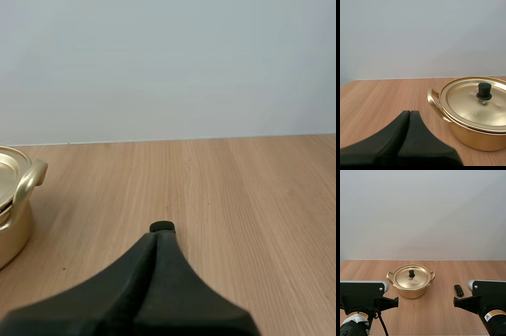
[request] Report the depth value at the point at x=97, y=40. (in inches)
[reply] The point at x=97, y=40 is at a depth of 15.9 in.
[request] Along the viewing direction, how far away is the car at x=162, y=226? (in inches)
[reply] The camera sees the car at x=162, y=226 at a depth of 11.3 in.
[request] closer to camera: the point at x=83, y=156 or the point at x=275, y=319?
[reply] Measured from the camera, the closer of the point at x=83, y=156 and the point at x=275, y=319 is the point at x=275, y=319.
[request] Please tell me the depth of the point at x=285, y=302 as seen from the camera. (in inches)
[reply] Seen from the camera, the point at x=285, y=302 lies at a depth of 8.8 in.
